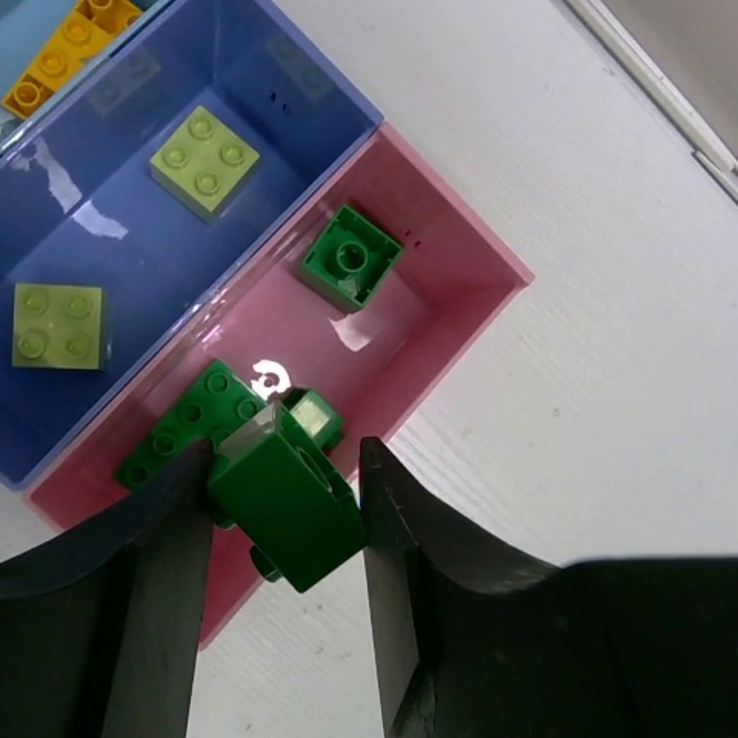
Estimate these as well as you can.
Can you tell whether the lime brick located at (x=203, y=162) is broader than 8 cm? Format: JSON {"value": false}
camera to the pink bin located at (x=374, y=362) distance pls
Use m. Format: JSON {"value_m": 0.272}
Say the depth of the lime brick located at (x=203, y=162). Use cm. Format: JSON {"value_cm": 24.1}
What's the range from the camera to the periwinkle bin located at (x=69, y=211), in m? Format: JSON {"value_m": 0.247}
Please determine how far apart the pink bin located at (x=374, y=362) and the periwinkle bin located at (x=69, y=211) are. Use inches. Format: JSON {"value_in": 5.6}
